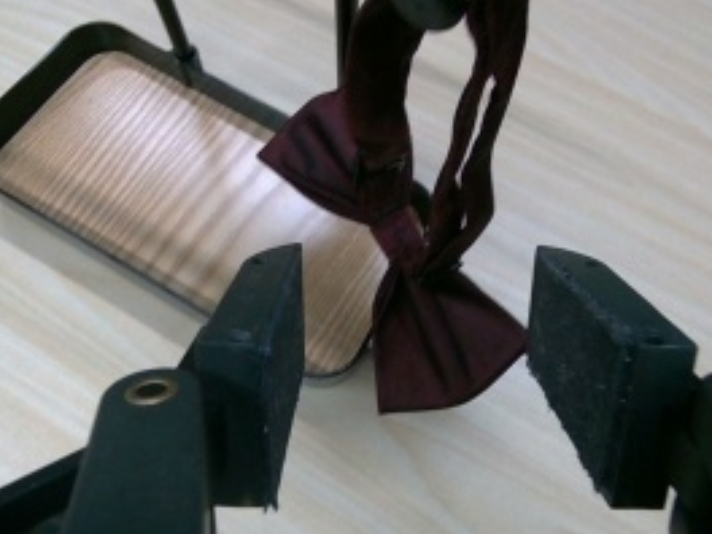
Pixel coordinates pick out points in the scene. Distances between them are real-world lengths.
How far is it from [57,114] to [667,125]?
32.2 centimetres

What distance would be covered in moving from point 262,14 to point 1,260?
18.9cm

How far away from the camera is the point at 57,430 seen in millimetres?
247

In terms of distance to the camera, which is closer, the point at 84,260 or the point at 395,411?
the point at 395,411

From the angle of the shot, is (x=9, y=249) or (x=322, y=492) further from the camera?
(x=9, y=249)

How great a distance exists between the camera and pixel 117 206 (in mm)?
277

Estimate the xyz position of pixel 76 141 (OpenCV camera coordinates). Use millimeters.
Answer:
(-136, -61, 287)

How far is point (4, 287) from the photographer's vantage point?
0.268 m

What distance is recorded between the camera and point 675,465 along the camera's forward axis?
0.234 ft

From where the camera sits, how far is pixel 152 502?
53 mm

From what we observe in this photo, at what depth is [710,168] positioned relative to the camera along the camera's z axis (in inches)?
12.17

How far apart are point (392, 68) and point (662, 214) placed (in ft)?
0.763

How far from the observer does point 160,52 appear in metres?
0.288

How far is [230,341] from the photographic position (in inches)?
2.82

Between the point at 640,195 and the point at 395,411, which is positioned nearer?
the point at 395,411

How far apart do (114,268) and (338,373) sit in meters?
0.113

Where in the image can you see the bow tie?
(411, 257)

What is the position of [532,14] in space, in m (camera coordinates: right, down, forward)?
(0.105, -0.150, 0.343)
